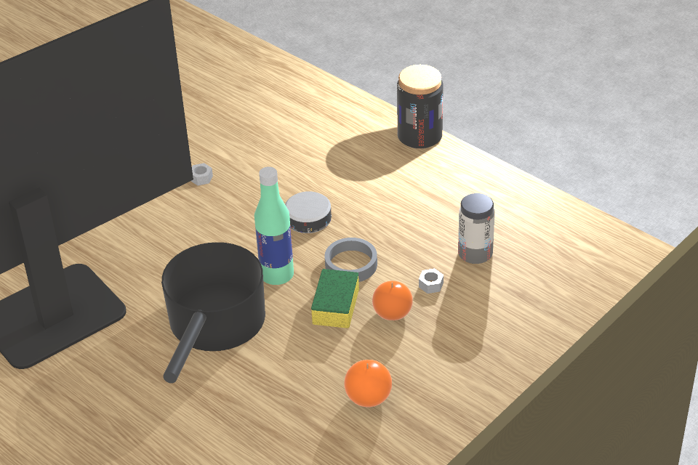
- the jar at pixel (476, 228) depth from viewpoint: 2.51 meters
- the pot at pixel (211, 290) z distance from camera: 2.54 meters
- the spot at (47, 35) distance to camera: 3.16 meters
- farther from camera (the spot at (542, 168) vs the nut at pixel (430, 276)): the spot at (542, 168)
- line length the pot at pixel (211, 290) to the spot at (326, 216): 0.26 meters
